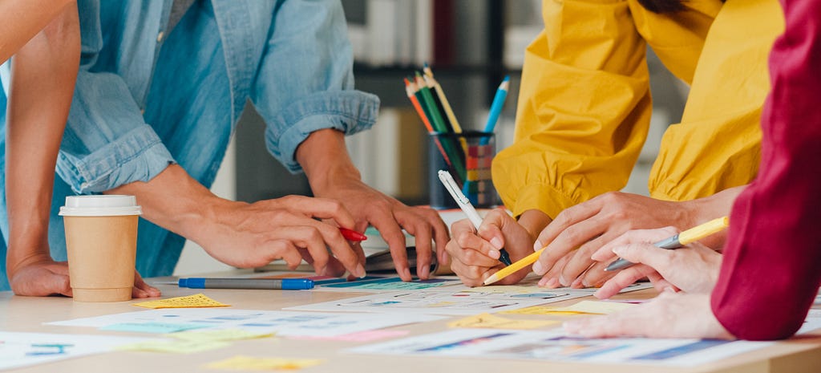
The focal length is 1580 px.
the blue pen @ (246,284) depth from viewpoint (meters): 1.547
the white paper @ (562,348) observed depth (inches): 43.2
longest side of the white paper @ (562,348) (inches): 11.3
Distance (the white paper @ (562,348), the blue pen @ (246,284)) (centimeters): 52.2
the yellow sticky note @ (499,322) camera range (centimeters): 120.6
